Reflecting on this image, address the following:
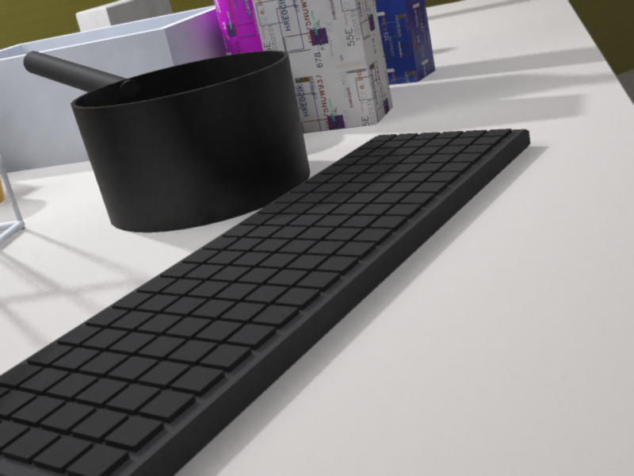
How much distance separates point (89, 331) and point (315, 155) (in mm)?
341

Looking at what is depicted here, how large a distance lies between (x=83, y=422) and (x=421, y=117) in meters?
0.508

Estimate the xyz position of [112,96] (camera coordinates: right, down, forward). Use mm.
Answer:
(-170, -117, 685)

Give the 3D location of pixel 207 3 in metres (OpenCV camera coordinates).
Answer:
(-0.446, -0.952, 3.353)

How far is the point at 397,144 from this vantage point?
0.623m

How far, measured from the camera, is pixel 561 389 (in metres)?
0.311

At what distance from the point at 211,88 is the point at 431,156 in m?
0.161

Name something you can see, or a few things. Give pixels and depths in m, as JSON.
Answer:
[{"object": "pot", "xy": [187, 137], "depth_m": 0.567}]

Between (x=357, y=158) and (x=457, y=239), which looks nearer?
(x=457, y=239)

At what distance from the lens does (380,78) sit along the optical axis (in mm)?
789

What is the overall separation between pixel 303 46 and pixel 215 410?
0.503 metres

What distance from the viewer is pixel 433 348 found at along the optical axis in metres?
0.359

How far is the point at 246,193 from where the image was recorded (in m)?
0.591

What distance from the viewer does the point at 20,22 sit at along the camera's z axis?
3008 mm

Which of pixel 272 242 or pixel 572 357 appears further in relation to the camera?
pixel 272 242

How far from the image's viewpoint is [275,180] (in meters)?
0.605

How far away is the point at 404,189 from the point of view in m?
0.519

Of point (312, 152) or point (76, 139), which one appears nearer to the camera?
point (312, 152)
